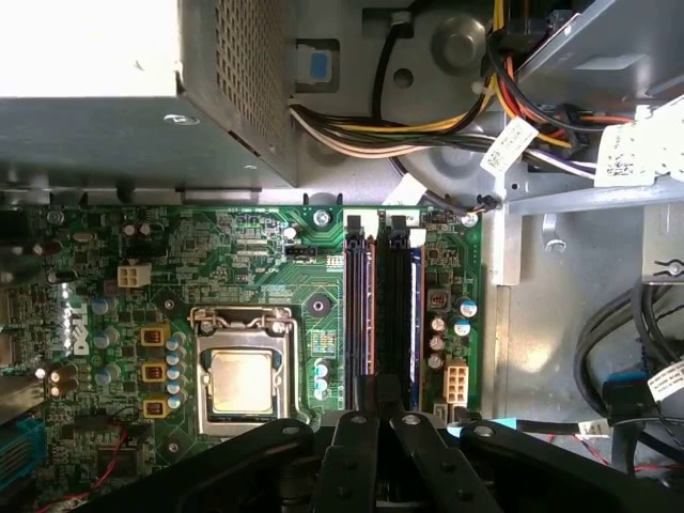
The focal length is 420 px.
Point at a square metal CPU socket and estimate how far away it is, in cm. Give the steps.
Location: (241, 373)
Endpoints: (241, 350), (241, 413)
Apparent size = 413 − 350 = 63 px
True size ≈ 3.2 cm
Depth = focal length × true size / apparent size = 420 × 3.2 / 63 = 21.3 cm
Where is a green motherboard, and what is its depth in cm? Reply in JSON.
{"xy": [141, 282], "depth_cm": 20.3}
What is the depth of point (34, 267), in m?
0.208
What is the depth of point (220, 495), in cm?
8.5
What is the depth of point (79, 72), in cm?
6.4
